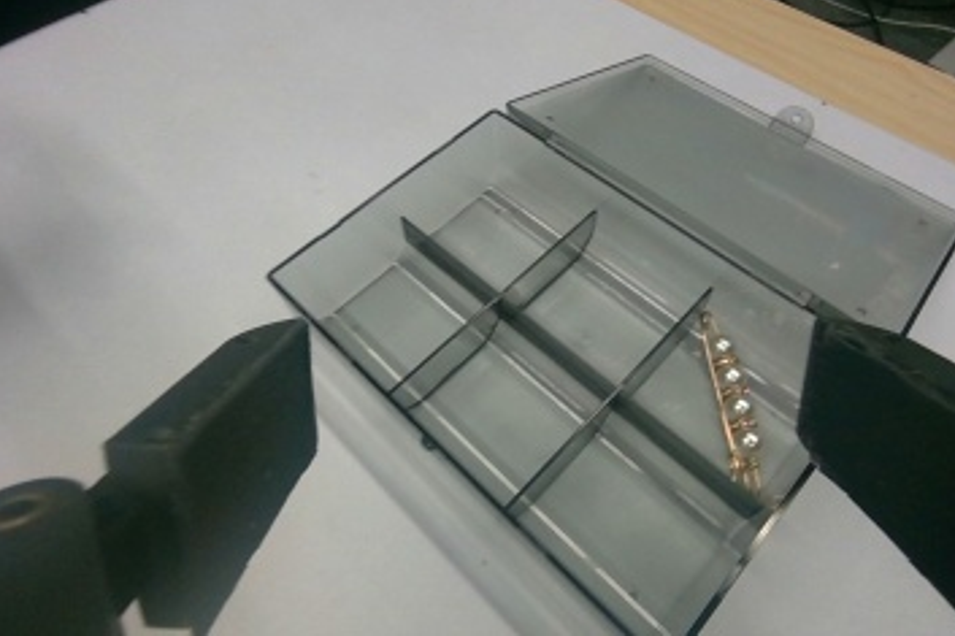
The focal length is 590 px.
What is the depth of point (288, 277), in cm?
22.4
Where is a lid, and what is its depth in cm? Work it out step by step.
Location: (815, 223)
Edge pixels: (596, 74), (925, 288)
Apparent size = sqrt((925 - 596)**2 + (288 - 74)**2) = 392 px
Actual size ~ 19.7 cm
Distance = focal length * actual size / apparent size = 590 * 19.7 / 392 = 29.7 cm
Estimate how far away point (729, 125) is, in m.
0.308
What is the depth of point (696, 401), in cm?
23.1
